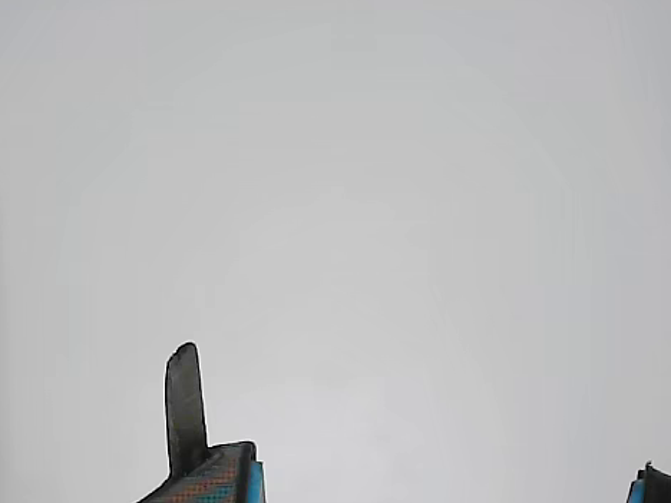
From where this photo was taken, how far away is pixel column 438, row 383? [m] Roughly 0.302 m
Where along the depth axis is pixel column 364, row 242, counting from the camera? [m] Roughly 0.325 m
distance from camera to pixel column 521, row 251? [m] Roughly 0.324 m
Tell me the distance between the camera and pixel column 637, row 43. [m] Roughly 0.368 m
Quick one: depth of pixel column 251, row 149? [m] Roughly 0.341 m
Depth of pixel column 508, row 285 from the viewer? [m] Roughly 0.318 m
At what distance from the camera does pixel column 545, row 384 appear? [m] Roughly 0.301 m
Determine the distance from pixel column 438, row 383 to pixel column 508, row 285. [m] Roughly 0.041 m
